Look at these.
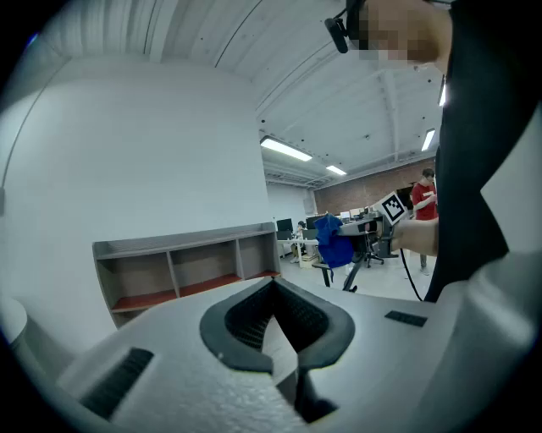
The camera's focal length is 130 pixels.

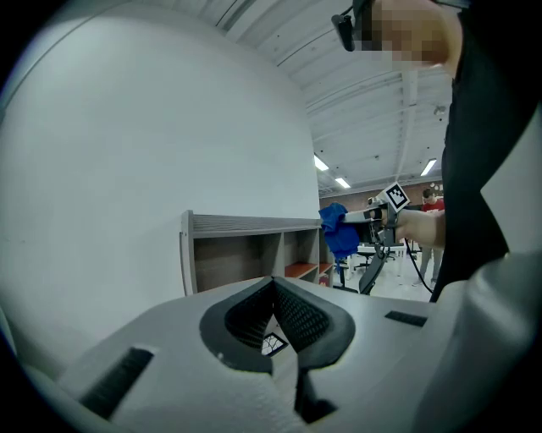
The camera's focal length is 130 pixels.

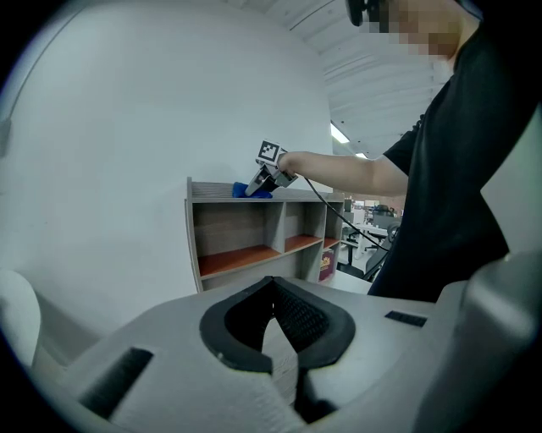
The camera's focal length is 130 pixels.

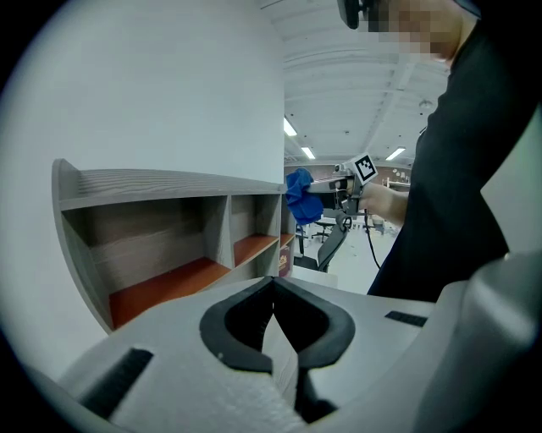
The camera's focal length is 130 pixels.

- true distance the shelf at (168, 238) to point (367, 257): 10.6 feet
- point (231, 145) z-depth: 1.5 feet
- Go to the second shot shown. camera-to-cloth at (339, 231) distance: 1.1 feet
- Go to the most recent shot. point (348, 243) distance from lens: 10.2 feet
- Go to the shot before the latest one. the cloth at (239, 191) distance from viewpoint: 1.4 feet
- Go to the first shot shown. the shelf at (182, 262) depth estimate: 1.8 feet
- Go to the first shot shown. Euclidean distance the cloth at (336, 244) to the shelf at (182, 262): 2.2 feet
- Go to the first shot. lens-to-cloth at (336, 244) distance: 1.1 feet
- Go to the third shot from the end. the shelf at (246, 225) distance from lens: 1.6 feet
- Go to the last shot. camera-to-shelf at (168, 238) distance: 0.9 feet
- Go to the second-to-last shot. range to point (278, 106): 1.8 feet
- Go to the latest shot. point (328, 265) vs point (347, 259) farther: Point (347, 259)
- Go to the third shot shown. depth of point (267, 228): 1.8 feet
